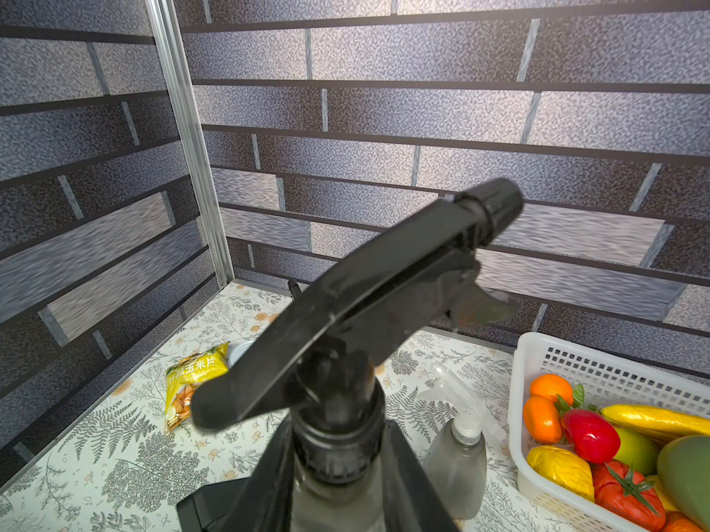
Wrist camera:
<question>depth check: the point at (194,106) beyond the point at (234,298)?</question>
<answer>no</answer>
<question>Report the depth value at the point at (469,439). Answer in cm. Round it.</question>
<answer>approximately 35 centimetres</answer>
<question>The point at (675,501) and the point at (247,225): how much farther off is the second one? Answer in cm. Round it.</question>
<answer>approximately 39 centimetres</answer>
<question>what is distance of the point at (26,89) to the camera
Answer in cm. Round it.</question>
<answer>approximately 39 centimetres</answer>
